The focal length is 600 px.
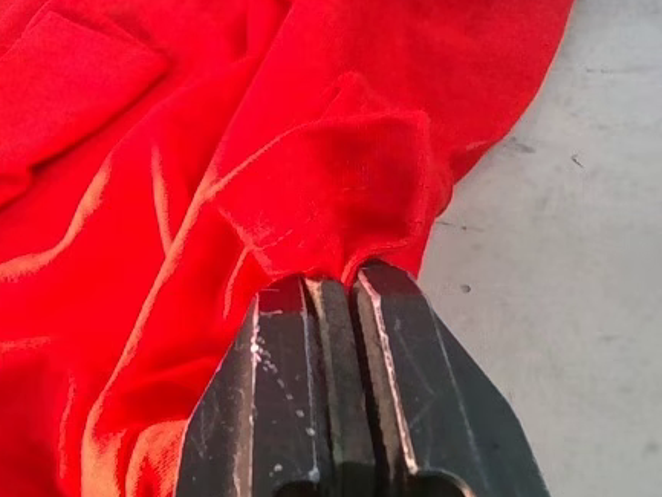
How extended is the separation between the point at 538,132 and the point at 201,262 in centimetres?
11.4

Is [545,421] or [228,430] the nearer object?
[228,430]

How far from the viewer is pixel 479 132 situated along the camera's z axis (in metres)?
0.181

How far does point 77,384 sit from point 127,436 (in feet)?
0.104

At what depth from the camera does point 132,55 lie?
20.8 cm

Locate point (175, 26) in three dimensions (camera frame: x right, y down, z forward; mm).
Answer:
(-56, -80, 213)

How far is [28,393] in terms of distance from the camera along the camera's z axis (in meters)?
0.136

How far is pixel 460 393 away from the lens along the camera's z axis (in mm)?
65

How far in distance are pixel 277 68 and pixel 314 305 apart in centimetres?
11.3

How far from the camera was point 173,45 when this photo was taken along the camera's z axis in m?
0.208

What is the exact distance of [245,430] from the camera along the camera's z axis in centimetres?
6.0

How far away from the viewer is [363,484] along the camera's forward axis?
0.198 ft

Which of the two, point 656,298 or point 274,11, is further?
point 274,11

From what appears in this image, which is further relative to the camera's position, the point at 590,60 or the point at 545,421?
the point at 590,60

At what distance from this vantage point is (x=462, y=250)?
0.171 metres

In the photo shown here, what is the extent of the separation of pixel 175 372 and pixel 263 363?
0.055 metres

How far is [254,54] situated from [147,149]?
0.173 ft

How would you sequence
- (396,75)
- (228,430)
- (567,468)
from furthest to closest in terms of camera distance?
(396,75) > (567,468) > (228,430)

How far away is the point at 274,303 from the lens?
0.253ft

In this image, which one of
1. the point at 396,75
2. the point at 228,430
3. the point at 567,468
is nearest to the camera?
the point at 228,430

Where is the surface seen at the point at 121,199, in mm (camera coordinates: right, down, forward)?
(-57, -13, 160)

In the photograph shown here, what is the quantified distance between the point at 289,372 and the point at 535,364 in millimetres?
101

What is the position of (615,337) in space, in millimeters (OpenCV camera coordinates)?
(69, 22, 152)
